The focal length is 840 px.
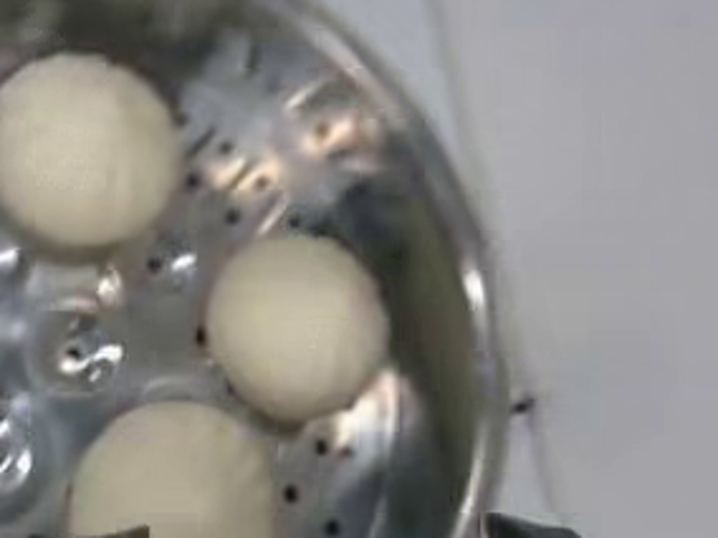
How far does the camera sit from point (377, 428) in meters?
0.35

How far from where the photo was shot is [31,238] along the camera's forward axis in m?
0.32

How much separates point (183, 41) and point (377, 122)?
8.8cm

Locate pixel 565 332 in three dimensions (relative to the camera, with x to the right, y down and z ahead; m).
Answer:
(0.138, 0.044, 0.577)

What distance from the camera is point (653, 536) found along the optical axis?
0.50 metres

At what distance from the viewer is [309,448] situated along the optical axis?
1.102 ft

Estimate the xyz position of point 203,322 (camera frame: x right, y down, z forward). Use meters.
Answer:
(-0.063, 0.022, 0.335)

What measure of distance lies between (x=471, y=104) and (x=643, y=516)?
12.86 inches

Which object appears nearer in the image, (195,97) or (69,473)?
(69,473)

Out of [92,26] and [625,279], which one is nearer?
[92,26]

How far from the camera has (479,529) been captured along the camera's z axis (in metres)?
0.30

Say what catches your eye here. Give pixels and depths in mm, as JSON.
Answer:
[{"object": "bright basket wall", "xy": [443, 296], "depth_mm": 346}]

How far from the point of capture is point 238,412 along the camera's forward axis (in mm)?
327

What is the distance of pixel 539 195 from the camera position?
0.61m

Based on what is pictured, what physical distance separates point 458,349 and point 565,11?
359 millimetres

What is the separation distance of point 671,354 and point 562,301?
0.09 meters

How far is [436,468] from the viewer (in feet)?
1.07

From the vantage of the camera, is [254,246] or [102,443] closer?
[102,443]
